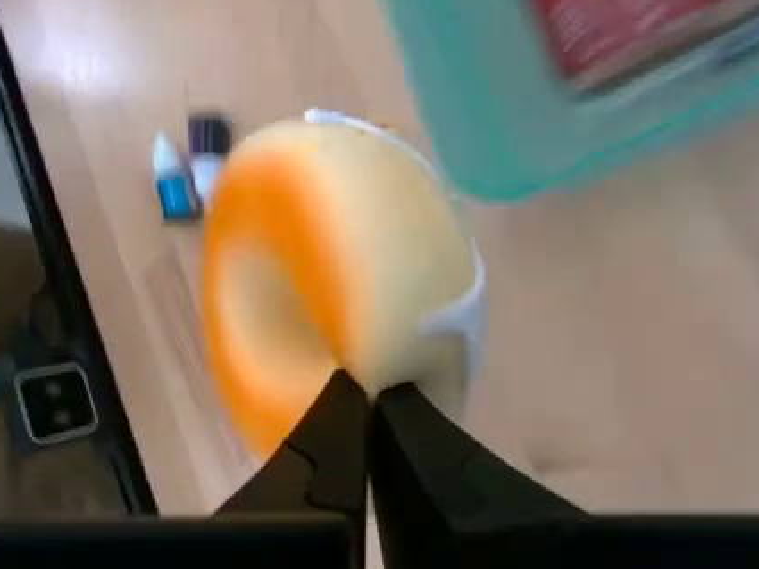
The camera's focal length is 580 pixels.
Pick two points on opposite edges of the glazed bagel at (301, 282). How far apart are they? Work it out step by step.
Real size ≈ 6.1 cm
Endpoints: (204, 302), (472, 248)
Size in the image = √((472 - 204)² + (302 - 248)²) = 273 px
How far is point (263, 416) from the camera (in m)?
0.125
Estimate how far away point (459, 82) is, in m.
0.231
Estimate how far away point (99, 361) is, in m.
0.375
